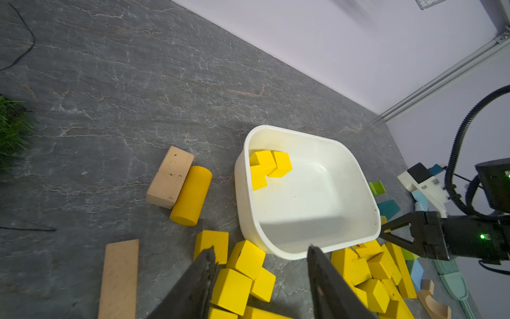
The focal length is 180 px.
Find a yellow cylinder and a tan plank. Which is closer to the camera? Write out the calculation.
Yellow cylinder: pixel (190, 196), depth ≈ 20.1 cm
Tan plank: pixel (118, 278), depth ≈ 15.4 cm
Depths: 15.4 < 20.1
Closer: tan plank
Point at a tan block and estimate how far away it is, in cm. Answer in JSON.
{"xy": [169, 177], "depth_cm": 19.6}
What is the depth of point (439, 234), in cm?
26.0
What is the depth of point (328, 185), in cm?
37.0
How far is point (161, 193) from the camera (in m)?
0.187
